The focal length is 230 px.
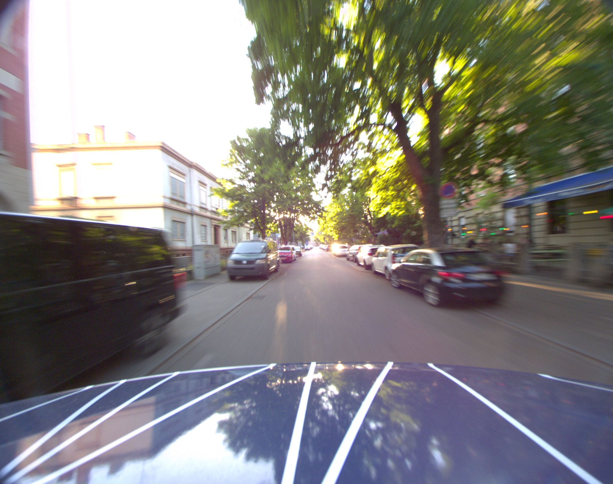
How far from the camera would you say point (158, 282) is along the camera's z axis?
12.1 feet

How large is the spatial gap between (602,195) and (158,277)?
19311 mm

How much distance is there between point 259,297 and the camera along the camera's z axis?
306 inches

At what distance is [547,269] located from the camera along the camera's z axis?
379 inches

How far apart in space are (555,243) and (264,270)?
58.6ft

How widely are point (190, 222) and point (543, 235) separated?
27.8 m

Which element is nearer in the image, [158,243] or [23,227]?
[158,243]

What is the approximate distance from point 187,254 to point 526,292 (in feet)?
75.6

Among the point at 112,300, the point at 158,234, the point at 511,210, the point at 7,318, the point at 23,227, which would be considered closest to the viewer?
the point at 7,318

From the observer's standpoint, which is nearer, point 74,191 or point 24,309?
point 24,309

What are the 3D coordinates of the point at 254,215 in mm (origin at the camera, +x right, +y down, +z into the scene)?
(-3797, -1903, 17044)

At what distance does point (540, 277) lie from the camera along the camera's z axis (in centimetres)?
828

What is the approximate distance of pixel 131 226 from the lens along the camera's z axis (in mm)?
18457

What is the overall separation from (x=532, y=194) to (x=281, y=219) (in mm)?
21492

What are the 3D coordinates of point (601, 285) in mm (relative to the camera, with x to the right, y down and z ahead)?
(7741, 1134, 5668)

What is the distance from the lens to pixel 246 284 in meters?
10.4

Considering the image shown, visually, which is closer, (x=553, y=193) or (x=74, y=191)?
(x=553, y=193)

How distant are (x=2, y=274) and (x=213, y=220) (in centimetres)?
2418

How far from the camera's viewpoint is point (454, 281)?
4.93 meters

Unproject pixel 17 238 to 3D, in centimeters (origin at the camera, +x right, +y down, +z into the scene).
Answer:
(-255, -3, 210)

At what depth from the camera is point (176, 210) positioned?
20.0 meters

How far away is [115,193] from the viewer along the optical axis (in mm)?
18500

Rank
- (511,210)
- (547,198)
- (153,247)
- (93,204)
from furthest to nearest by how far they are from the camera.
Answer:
1. (93,204)
2. (511,210)
3. (547,198)
4. (153,247)
